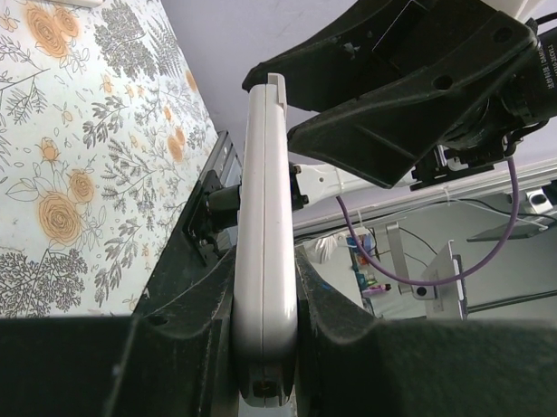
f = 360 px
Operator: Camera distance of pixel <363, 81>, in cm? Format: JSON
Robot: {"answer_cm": 23.0}
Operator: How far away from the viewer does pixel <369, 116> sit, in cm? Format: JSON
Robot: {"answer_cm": 17.9}
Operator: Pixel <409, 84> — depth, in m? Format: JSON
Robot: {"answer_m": 0.175}
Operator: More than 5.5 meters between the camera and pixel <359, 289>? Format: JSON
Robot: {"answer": false}
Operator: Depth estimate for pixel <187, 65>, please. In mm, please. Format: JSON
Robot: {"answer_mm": 712}
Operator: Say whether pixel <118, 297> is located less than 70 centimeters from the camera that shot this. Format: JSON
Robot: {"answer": true}
